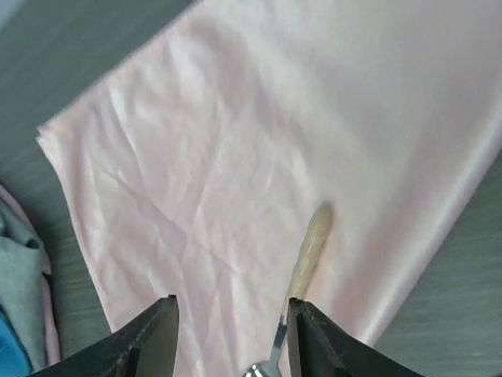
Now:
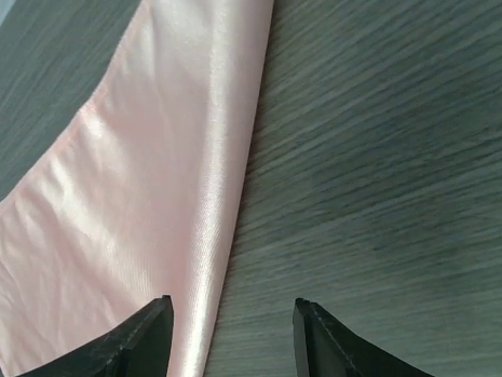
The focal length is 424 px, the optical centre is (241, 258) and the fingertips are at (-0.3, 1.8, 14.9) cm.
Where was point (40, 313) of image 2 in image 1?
[171, 188]
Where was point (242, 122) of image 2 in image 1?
out of view
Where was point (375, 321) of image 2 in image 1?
out of view
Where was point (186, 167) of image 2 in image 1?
out of view
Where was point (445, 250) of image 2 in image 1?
out of view
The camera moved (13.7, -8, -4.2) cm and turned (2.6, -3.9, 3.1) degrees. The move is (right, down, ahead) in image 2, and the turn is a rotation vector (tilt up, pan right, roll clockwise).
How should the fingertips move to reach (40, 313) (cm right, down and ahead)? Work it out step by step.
Match in image 1: (171, 188)
Lens distortion: small
With the camera's turn undone = (171, 188) rotated by (-2.6, 3.9, -3.1) degrees = (198, 211)
Disparity in x = 198 - 40 = 158 px
Pixels from centre = 198 - 241 = -43 px
Depth = (focal length * move right - pixels from centre * move ahead) / disparity = (424 * 13.7 - (-43) * (-4.2)) / 158 = (5808.8 - 180.6) / 158 = 5628.2 / 158 = 35.6 cm
Right of the camera = (x - centre x) * depth / focal length = (40 - 241) * 35.6 / 424 = -16.9 cm
Down from the camera = (y - centre y) * depth / focal length = (313 - 258) * 35.6 / 424 = 4.6 cm
From the fingertips = (right, down, depth) - fingertips = (-16.9, 4.6, 35.6) - (-0.3, 1.8, 14.9) = (-16.6, 2.8, 20.7) cm
Between the fingers? no
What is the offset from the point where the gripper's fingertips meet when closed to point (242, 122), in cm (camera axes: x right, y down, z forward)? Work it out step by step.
Match in image 1: out of view, so can't triangulate
Depth by eye ~ 17.6 cm
Right of the camera = (x - centre x) * depth / focal length = (242 - 241) * 17.6 / 424 = 0.0 cm
Down from the camera = (y - centre y) * depth / focal length = (122 - 258) * 17.6 / 424 = -5.6 cm
From the fingertips = (right, down, depth) - fingertips = (0.0, -5.6, 17.6) - (-0.3, 1.8, 14.9) = (0.3, -7.4, 2.7) cm
Between the fingers? no
